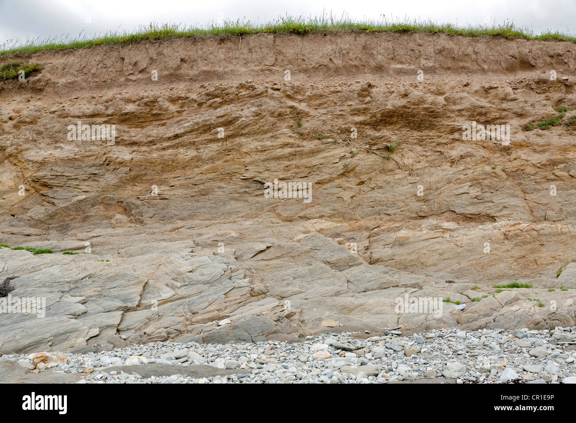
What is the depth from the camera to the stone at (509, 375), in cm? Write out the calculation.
Edge pixels: (500, 377), (518, 376)
True size across the line of sight ≈ 26.2 cm
Size in pixels = √((518 − 500)² + (377 − 376)²) = 18 px
Focal length ≈ 400 px
Depth = focal length × true size ÷ size in pixels = 400 × 26.2 ÷ 18 = 582.2 cm
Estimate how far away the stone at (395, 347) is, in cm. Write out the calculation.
Edge pixels: (385, 344), (402, 350)
True size across the line of sight ≈ 34.8 cm
Size in pixels = √((402 − 385)² + (350 − 344)²) = 18 px
Depth = focal length × true size ÷ size in pixels = 400 × 34.8 ÷ 18 = 773.3 cm
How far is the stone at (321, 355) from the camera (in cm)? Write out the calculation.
Edge pixels: (312, 355), (332, 355)
True size across the line of sight ≈ 35.4 cm
Size in pixels = 332 − 312 = 20 px
Depth = focal length × true size ÷ size in pixels = 400 × 35.4 ÷ 20 = 708.0 cm
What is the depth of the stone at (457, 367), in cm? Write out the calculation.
Edge pixels: (447, 364), (465, 370)
True size across the line of sight ≈ 30.4 cm
Size in pixels = √((465 − 447)² + (370 − 364)²) = 19 px
Depth = focal length × true size ÷ size in pixels = 400 × 30.4 ÷ 19 = 640.0 cm
